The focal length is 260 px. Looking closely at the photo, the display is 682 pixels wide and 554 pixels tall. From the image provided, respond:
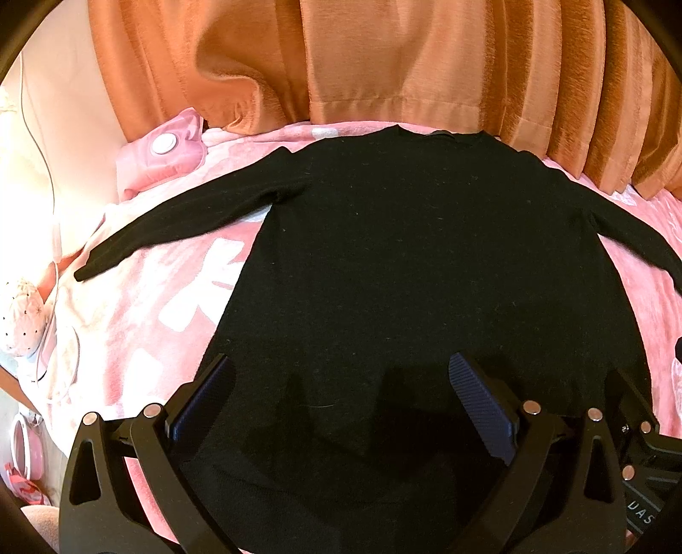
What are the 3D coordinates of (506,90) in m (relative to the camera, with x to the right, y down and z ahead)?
(0.290, -0.332, 0.293)

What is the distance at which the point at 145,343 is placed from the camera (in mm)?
198

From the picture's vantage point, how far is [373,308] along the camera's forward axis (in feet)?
0.65

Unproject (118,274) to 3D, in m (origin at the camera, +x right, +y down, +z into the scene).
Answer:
(-0.307, -0.010, 0.267)

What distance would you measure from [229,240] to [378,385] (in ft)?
0.72

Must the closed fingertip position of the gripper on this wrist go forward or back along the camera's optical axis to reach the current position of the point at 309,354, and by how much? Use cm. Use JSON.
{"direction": "forward", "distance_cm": 5.1}

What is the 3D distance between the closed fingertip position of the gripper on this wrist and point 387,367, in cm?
5.5

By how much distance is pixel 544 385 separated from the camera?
0.14 metres

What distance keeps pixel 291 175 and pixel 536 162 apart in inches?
15.09

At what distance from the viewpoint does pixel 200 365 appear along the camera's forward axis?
0.593 ft

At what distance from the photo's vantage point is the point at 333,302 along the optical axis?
0.21m

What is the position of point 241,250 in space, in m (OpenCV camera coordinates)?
(-0.103, -0.032, 0.259)

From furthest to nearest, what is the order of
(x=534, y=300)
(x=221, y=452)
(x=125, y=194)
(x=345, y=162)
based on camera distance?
(x=125, y=194)
(x=345, y=162)
(x=534, y=300)
(x=221, y=452)

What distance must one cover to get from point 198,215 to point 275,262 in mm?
167

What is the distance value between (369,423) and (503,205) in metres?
0.27

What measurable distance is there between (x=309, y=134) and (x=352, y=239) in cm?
27.5

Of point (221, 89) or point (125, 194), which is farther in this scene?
point (125, 194)

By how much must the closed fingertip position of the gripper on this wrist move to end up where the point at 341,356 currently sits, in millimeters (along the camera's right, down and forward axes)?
(1, 17, 47)

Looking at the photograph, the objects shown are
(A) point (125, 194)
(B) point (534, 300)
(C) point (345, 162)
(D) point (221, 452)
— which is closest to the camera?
(D) point (221, 452)

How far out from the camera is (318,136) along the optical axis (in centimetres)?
40.4

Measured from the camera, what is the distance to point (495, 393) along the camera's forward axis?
76 millimetres

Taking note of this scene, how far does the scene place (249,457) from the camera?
0.14 m

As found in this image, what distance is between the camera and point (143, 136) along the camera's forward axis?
1.375 ft

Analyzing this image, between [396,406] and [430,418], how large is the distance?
24mm

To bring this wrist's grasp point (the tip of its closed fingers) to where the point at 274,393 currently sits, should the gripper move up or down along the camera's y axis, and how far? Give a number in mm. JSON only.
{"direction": "down", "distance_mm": 42}

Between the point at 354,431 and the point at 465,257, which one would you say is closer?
the point at 354,431

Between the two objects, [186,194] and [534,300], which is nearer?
[534,300]
